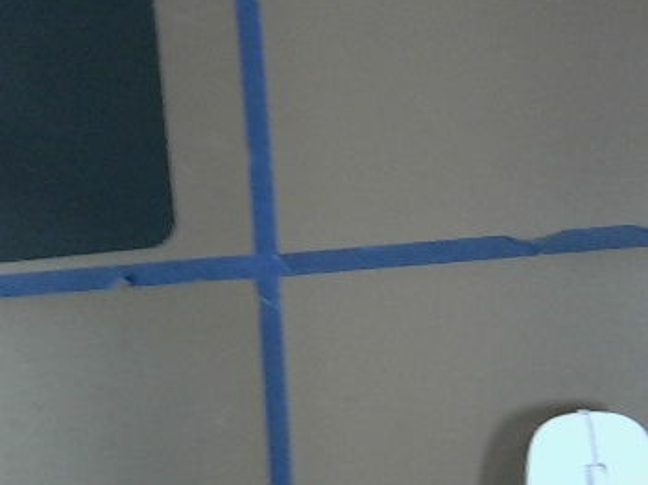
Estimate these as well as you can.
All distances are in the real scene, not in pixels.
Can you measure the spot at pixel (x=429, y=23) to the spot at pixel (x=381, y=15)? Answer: ~20 millimetres
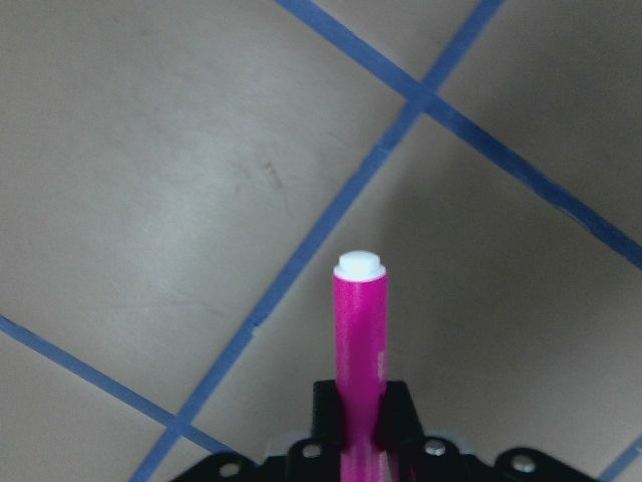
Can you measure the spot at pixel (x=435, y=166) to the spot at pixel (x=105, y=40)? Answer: ~175 millimetres
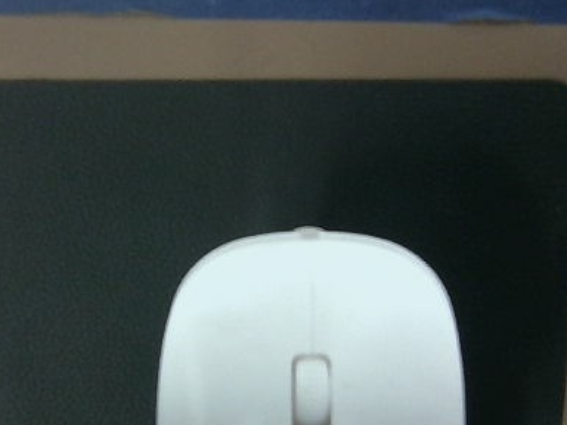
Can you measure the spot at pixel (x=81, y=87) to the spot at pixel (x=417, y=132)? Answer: ~87 millimetres
